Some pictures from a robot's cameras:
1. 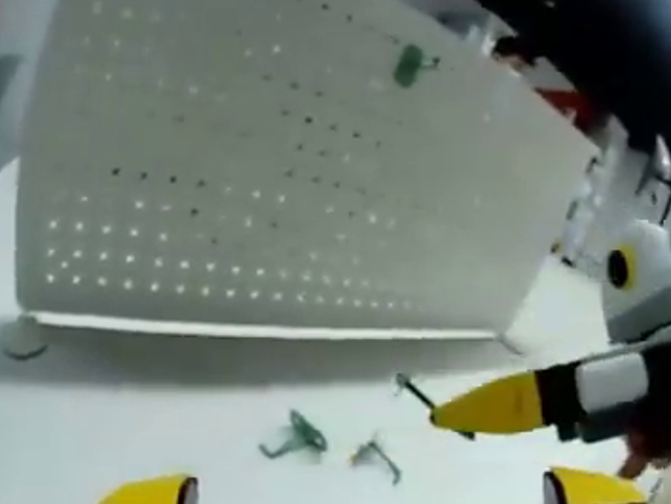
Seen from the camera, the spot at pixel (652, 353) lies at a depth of 13.4 cm.
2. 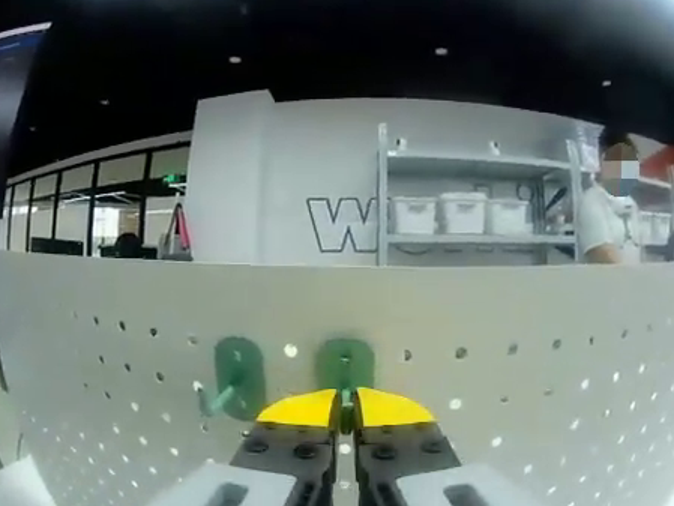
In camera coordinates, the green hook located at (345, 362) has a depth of 13.1 cm.
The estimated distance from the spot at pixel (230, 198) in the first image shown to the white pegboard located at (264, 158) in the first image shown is 4.6 cm.
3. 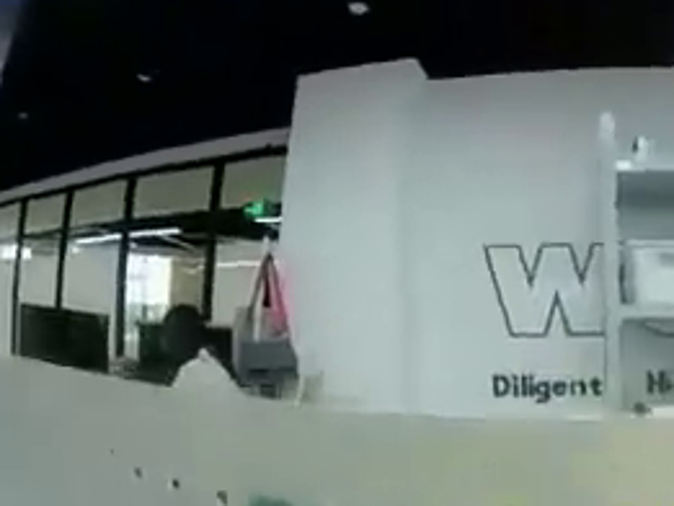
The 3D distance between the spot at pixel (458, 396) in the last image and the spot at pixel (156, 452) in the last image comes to 254.4 cm.
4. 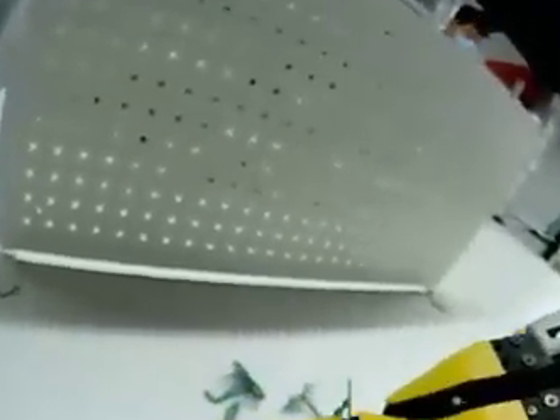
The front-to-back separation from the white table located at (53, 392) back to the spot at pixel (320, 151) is 16.4 cm.
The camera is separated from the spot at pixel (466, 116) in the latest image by 42.3 cm.
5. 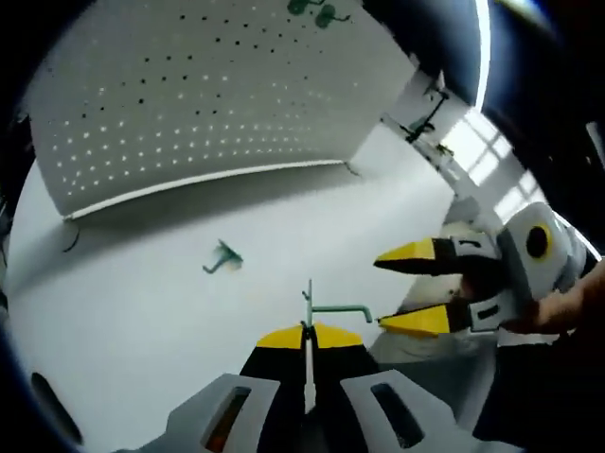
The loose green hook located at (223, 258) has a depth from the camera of 24.4 cm.
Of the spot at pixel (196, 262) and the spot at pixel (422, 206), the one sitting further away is the spot at pixel (422, 206).
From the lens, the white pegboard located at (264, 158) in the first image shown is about 34.9 cm away.
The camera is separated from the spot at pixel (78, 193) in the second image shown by 349.1 cm.
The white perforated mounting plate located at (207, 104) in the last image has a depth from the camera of 20.6 cm.
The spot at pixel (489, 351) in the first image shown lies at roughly 57.8 cm from the camera.
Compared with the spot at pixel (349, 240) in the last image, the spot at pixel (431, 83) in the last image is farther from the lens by 88.0 cm.
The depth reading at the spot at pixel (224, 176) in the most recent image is 33.7 cm.
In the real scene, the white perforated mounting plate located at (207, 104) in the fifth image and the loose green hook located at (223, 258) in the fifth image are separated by 20.5 cm, point to point.
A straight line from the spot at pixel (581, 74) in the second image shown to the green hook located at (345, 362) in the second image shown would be 328.0 cm long.
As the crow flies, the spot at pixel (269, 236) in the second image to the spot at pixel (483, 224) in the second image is 172.6 cm.
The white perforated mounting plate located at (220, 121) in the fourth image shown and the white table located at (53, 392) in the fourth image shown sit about 27.4 cm from each other.
